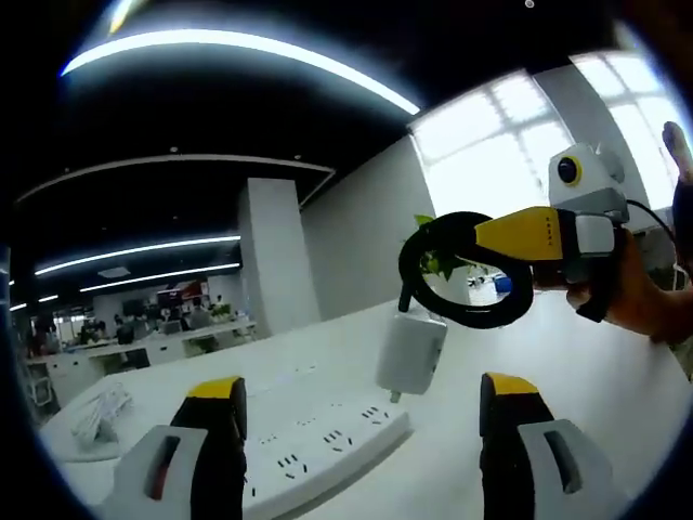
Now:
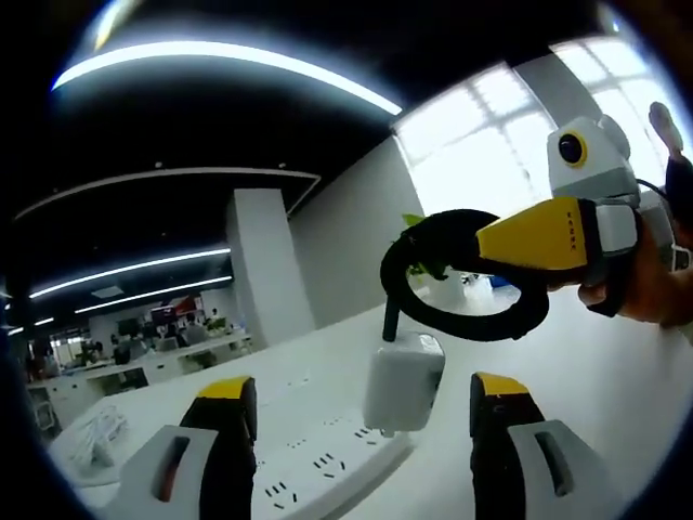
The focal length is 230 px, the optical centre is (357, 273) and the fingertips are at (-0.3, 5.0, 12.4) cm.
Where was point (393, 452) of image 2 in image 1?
[396, 432]
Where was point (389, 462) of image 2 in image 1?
[393, 440]
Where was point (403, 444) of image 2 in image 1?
[404, 427]
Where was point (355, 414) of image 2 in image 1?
[362, 396]
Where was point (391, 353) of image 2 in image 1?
[404, 319]
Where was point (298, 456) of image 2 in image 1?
[308, 432]
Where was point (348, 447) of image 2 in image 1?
[354, 426]
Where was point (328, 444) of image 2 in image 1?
[336, 423]
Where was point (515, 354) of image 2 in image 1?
[515, 353]
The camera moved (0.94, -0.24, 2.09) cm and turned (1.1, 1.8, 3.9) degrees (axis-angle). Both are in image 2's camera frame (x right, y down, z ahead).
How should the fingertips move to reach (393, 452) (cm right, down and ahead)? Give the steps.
Match in image 1: (396, 432)
Lens distortion: too large to triangulate
Depth ≈ 14.1 cm
Right of the camera ≈ 2.9 cm
Down from the camera ≈ 14.3 cm
From the fingertips = (right, down, depth) − fingertips = (2.9, 14.3, 14.1) − (-0.3, 5.0, 12.4) = (3.2, 9.3, 1.7) cm
Between the fingers? no
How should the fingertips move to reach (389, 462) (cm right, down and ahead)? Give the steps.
Match in image 1: (393, 440)
Lens distortion: too large to triangulate
Depth ≈ 13.5 cm
Right of the camera ≈ 2.5 cm
Down from the camera ≈ 14.9 cm
From the fingertips = (right, down, depth) − fingertips = (2.5, 14.9, 13.5) − (-0.3, 5.0, 12.4) = (2.8, 9.9, 1.1) cm
Between the fingers? no
